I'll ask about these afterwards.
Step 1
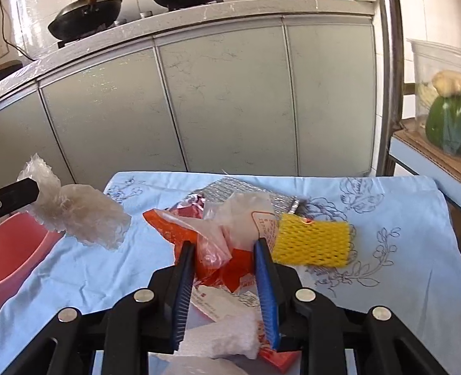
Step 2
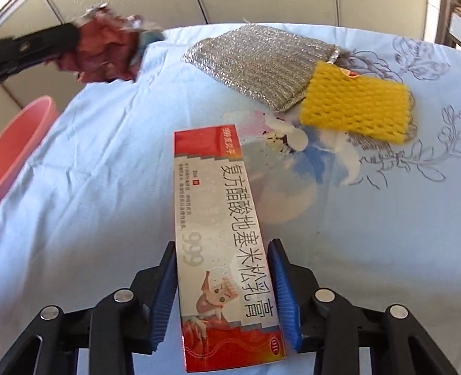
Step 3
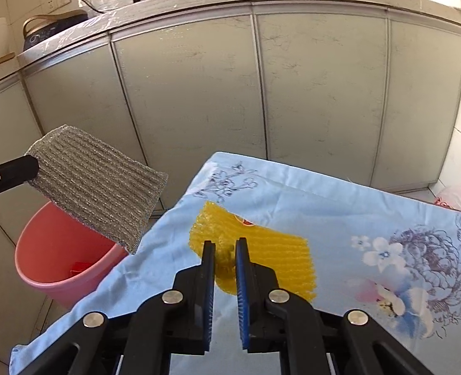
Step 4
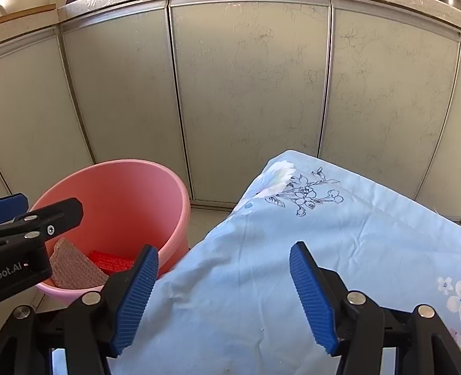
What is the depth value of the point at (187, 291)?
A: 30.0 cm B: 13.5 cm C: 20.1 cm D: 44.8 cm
C: 20.1 cm
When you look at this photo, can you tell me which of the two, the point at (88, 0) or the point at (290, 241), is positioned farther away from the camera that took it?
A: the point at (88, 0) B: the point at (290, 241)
A: the point at (88, 0)
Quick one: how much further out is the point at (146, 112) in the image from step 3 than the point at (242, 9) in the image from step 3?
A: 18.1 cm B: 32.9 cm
A: 18.1 cm
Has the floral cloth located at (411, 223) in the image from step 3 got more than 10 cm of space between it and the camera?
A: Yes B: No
A: Yes
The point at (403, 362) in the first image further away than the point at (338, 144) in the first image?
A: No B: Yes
A: No
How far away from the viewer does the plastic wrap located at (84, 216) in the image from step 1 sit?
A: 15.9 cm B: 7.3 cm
A: 15.9 cm
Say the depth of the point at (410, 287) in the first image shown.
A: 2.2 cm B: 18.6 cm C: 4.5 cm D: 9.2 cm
B: 18.6 cm
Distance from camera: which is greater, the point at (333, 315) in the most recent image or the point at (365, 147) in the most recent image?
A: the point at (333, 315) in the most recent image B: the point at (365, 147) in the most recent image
B: the point at (365, 147) in the most recent image
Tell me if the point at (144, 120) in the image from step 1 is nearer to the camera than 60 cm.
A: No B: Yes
A: No
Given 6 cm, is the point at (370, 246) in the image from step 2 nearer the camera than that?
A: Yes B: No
B: No
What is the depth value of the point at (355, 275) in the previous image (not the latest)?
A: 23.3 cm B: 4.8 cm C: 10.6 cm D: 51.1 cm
A: 23.3 cm
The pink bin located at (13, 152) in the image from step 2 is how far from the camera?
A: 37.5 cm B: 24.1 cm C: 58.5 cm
A: 37.5 cm
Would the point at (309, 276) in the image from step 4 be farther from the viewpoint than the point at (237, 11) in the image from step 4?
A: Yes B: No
B: No
